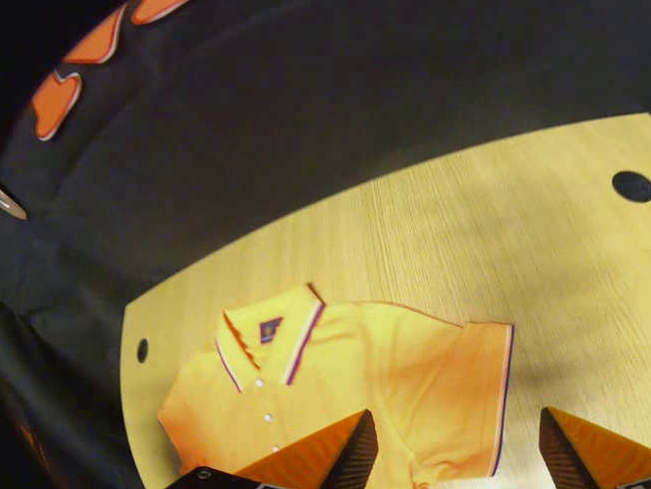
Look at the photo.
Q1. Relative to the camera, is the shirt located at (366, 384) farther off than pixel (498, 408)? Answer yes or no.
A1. Yes.

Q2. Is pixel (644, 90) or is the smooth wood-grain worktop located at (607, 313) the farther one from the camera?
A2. pixel (644, 90)

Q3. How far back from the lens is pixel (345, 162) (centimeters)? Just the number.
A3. 40.5

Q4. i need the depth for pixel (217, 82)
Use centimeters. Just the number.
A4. 27.4

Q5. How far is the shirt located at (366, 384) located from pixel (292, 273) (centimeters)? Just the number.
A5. 19.2

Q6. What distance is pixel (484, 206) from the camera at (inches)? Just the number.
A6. 12.7

